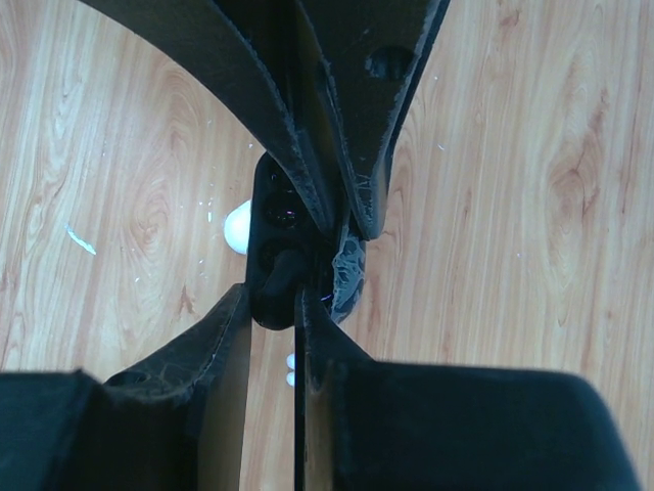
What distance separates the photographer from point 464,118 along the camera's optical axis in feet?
1.382

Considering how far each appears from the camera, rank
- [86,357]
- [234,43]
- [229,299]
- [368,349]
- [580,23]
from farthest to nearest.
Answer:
[580,23] > [368,349] > [86,357] > [229,299] > [234,43]

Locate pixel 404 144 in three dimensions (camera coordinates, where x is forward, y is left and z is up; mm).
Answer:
(407, -69, 92)

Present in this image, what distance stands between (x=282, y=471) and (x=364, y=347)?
0.128m

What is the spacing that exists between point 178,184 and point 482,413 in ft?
1.176

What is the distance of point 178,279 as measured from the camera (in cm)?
35.7

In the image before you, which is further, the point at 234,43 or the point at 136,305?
the point at 136,305

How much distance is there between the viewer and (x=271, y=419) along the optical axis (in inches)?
14.72

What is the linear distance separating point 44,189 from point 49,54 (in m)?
0.111

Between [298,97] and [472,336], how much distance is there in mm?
373

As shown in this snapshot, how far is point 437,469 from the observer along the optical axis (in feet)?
0.099

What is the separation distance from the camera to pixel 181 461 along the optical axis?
5.9 centimetres

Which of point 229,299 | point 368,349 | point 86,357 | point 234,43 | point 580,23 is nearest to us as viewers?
point 234,43

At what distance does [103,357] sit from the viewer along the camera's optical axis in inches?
13.46

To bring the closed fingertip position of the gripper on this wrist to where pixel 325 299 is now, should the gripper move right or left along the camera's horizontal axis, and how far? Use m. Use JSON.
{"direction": "right", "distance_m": 0.020}

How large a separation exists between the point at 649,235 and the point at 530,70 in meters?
0.204

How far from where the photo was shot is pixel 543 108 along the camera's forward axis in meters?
0.441

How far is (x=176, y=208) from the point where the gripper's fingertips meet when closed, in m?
0.240

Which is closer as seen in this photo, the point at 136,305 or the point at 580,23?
the point at 136,305

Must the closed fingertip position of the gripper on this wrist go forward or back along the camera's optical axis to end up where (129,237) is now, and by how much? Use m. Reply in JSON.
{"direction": "forward", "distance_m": 0.200}

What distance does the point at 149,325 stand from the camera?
1.152ft

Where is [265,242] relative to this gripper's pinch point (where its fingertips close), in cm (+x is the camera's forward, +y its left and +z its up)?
(0.3, 0.1, 1.8)

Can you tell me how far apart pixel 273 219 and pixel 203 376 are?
0.087 metres

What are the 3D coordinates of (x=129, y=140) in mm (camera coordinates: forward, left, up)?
(349, 164, 87)

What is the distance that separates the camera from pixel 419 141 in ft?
1.346

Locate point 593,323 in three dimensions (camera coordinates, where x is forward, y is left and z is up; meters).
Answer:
(0.450, -0.257, -0.076)

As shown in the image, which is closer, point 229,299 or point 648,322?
point 229,299
